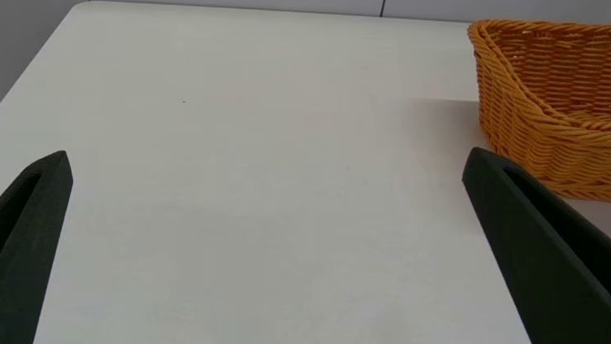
sensor-to-pixel x=368, y=256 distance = 0.398 m.
camera depth of pixel x=372, y=192 = 0.456 m.
point-to-point distance pixel x=360, y=315–pixel x=456, y=191 = 0.171 m.
